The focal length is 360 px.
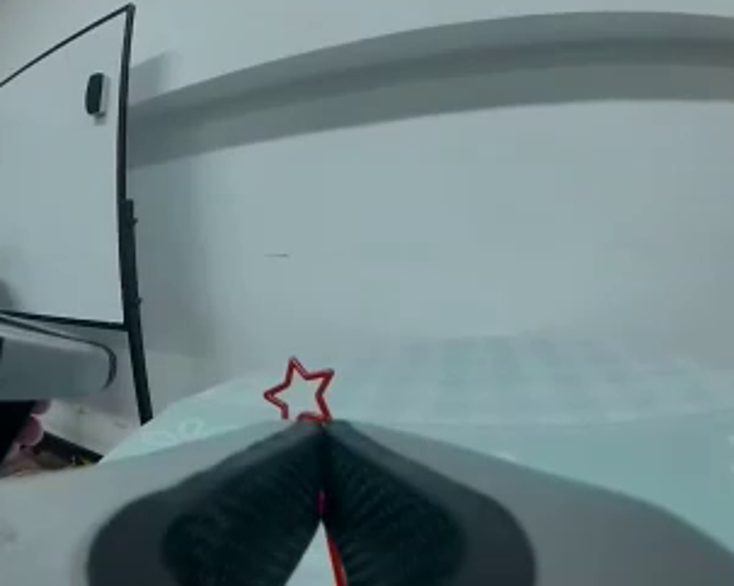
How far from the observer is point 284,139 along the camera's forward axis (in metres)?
0.979

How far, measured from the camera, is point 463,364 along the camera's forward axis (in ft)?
2.503

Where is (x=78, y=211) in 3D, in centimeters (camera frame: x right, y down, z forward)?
(-80.8, -20.8, 82.7)

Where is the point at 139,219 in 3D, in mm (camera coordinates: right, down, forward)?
(-809, -247, 1133)

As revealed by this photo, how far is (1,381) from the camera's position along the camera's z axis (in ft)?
0.382

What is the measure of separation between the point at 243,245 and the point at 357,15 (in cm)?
72.0

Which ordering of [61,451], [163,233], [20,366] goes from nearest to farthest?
[20,366] < [163,233] < [61,451]

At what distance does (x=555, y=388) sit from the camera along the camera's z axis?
0.607 meters

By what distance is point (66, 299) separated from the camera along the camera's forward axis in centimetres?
88.4

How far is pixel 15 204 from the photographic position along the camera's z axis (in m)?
0.903

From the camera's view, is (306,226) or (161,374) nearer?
(306,226)

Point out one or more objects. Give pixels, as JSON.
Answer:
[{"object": "stick", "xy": [340, 575]}]

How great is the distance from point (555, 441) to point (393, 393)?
27.8 centimetres

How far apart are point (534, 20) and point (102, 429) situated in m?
2.036

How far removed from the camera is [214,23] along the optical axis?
0.809 metres

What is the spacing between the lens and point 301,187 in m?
0.993

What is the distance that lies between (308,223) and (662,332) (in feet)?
3.292
